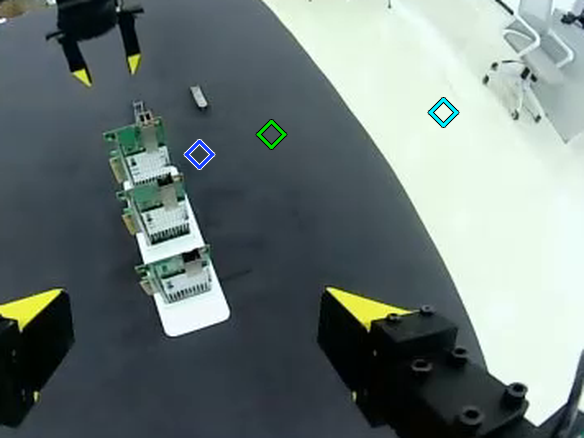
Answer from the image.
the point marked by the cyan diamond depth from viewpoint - 71 in
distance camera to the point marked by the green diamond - 21 in
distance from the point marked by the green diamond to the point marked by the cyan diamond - 64 in
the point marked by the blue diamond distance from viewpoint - 19 in
